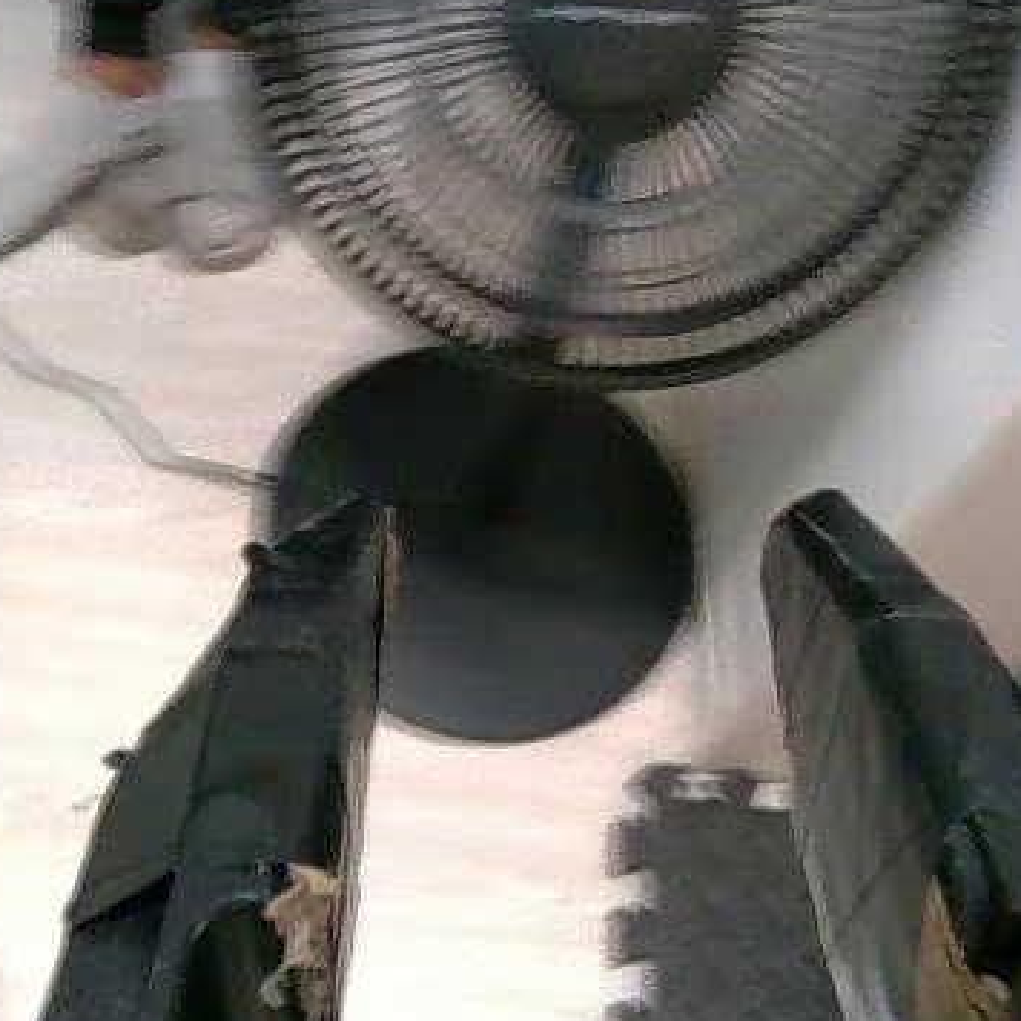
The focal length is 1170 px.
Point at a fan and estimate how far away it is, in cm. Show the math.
Location: (629, 21)
Endpoints: (259, 57), (1013, 57)
Apparent size = 1013 - 259 = 754 px
Real size ≈ 31.2 cm
Depth = focal length · real size / apparent size = 1170 · 31.2 / 754 = 48.4 cm
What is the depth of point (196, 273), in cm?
100.2
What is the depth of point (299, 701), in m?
0.07
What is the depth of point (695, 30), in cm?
48.2
